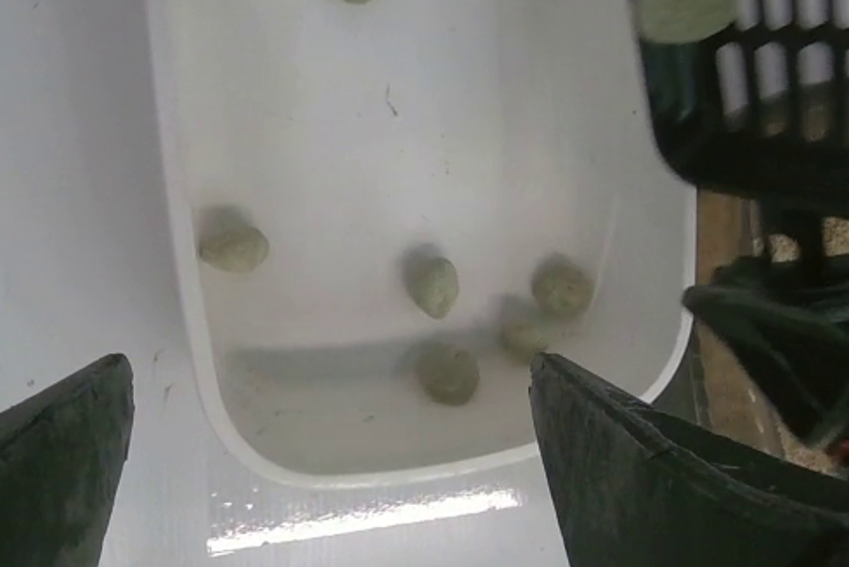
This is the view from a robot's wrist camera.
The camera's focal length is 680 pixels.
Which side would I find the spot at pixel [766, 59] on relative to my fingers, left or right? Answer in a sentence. For alignment with the spot at pixel [766, 59], the direction of travel is right.
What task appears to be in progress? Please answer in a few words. Picking up small, round green objects
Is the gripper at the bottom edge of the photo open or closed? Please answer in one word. Open
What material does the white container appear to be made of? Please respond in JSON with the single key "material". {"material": "plastic"}
